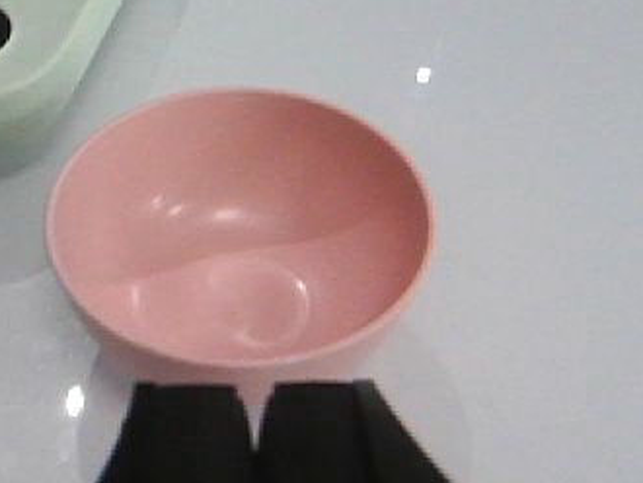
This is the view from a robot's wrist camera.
Point (628,61) to point (312,129), how far? In centimeters, please.
21 centimeters
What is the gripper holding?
The gripper doesn't appear to be holding anything, though its dark jaws are right by the near side of the pink bowl.
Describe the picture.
An empty pink bowl sits on a shiny, pale surface in front of dark gripper jaws, with part of a light green object in the top left corner.
Based on this photo, what's the distance between point (246,102) and point (593,213)? In centimeters, please.
16 centimeters
please estimate depth for point (281,378)
In centimeters, please.
30 centimeters
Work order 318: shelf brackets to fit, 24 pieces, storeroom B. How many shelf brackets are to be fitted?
The work order lists 24 pieces.
how far away is the pink bowl at pixel (238,228) from the camera in this shot
In centimeters, please.
38 centimeters
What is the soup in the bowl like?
There is no soup in the bowl; it is empty.
